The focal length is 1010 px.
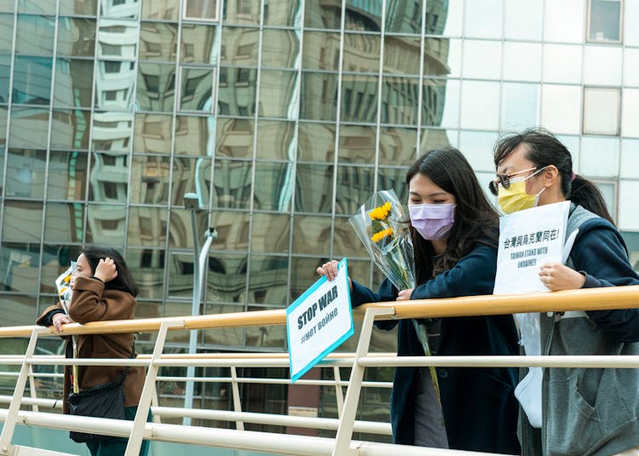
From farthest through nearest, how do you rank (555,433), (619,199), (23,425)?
(619,199), (23,425), (555,433)

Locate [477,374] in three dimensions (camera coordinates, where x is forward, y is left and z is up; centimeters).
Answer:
(347, -54, -50)

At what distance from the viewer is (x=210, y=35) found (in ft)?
100

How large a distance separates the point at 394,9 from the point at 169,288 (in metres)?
10.8

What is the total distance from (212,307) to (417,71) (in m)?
9.33

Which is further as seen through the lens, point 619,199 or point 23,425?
point 619,199

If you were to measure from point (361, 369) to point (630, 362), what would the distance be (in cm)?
100

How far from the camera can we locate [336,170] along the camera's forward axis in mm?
30156

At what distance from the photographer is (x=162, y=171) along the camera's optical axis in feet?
99.4

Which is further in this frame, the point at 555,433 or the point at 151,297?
the point at 151,297

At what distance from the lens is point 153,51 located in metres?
30.6

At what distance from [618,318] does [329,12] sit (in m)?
28.5

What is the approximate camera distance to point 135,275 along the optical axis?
1172 inches

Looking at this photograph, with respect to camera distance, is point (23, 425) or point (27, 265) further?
point (27, 265)

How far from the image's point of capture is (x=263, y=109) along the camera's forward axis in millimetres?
30281

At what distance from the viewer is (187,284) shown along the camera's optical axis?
98.7 ft

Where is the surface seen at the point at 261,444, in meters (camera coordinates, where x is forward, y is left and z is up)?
(3.43, 0.19, -0.73)

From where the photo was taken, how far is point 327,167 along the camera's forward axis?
30.2 metres

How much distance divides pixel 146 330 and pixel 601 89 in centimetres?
2771

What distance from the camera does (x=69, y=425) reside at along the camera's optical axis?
4.87 metres

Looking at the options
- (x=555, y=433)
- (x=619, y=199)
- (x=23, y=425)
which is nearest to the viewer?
(x=555, y=433)

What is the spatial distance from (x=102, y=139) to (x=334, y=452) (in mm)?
28275

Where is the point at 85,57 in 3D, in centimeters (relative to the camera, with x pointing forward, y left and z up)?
(3047, 705, 513)
